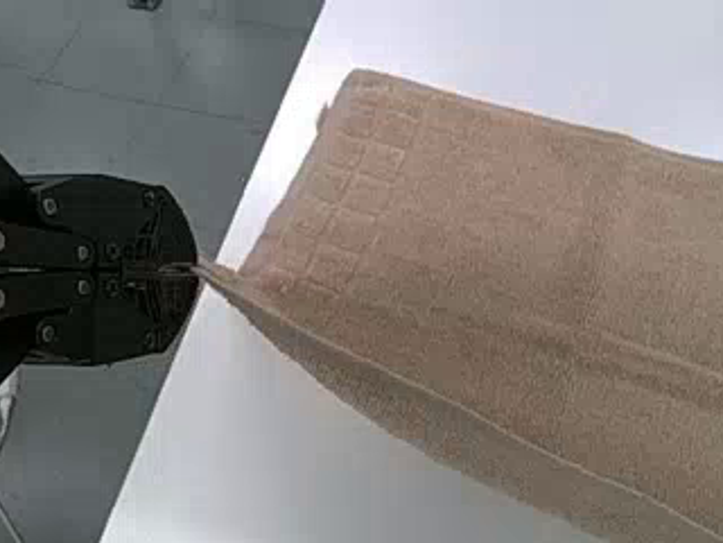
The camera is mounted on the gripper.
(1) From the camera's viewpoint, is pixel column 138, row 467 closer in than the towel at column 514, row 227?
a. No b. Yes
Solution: b. Yes
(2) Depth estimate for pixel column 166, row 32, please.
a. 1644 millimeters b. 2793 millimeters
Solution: a. 1644 millimeters
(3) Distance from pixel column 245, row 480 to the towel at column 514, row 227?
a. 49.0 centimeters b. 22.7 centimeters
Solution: b. 22.7 centimeters
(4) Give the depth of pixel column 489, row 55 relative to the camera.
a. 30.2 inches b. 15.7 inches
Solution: b. 15.7 inches
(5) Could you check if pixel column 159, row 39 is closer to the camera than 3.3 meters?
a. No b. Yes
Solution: b. Yes
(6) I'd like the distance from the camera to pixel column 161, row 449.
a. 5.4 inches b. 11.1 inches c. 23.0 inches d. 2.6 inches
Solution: b. 11.1 inches
